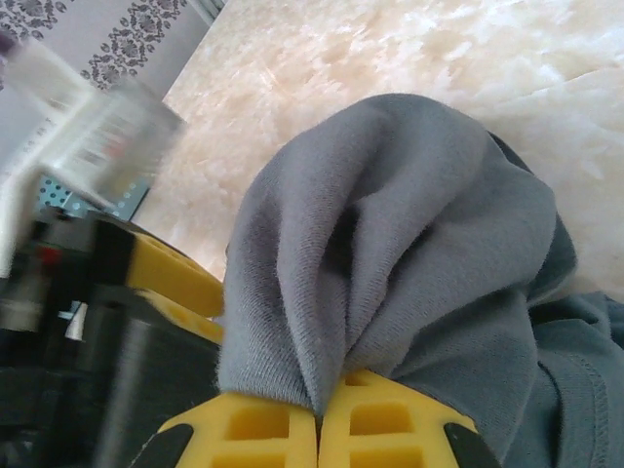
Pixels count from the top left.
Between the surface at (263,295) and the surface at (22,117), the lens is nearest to the surface at (263,295).
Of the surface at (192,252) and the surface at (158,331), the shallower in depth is the surface at (158,331).
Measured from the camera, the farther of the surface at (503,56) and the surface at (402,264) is the surface at (503,56).
